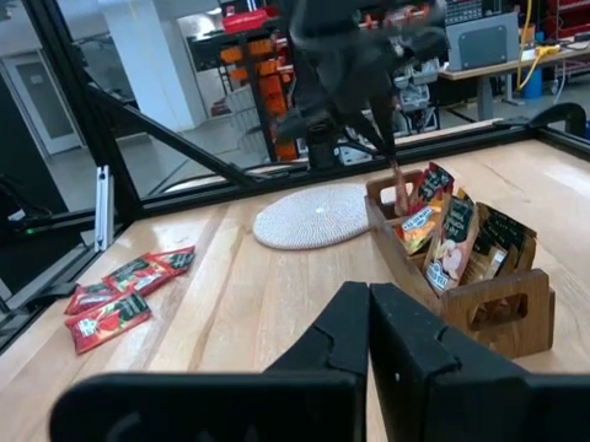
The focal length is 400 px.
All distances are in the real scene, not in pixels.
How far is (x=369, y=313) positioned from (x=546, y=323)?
24.0 cm

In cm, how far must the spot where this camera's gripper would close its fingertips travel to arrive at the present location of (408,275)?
23.0

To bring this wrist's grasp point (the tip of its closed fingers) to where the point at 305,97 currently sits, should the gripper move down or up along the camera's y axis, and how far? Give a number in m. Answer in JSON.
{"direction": "up", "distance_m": 0.141}

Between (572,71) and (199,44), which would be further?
(199,44)

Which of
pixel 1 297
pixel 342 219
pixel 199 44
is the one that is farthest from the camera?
pixel 199 44

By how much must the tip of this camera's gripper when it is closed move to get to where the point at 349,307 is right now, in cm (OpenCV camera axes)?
(-0.8, -0.1, -2.4)

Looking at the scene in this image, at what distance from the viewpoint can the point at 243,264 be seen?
48.9 cm

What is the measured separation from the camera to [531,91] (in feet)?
10.46

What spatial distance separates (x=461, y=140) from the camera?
701mm

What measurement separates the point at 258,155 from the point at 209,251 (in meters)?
2.32

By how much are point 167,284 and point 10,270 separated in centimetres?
254.7

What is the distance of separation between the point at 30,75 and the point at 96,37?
102.2 centimetres

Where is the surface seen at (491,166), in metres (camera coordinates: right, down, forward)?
(0.306, -0.085, 0.600)

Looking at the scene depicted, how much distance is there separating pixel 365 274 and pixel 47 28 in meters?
0.56

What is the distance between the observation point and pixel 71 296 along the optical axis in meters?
0.51

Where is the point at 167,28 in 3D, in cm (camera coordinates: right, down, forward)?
(-132.4, -201.6, 429.5)

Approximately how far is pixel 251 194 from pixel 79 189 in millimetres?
2973

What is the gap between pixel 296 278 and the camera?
1.428 ft

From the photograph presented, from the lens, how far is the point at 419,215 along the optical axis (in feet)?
1.24

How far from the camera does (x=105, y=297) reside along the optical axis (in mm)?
471

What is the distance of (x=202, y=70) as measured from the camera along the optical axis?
4.40 meters

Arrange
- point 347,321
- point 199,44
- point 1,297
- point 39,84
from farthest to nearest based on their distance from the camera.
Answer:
point 199,44
point 39,84
point 1,297
point 347,321

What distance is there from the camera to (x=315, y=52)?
0.34 m

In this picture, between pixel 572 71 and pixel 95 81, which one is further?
pixel 572 71

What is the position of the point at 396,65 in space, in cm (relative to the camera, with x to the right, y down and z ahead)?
(8.7, -13.4, 33.8)

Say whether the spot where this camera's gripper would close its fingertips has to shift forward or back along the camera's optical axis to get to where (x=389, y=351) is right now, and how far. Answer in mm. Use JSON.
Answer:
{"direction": "back", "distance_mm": 28}

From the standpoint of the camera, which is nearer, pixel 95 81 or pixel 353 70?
pixel 353 70
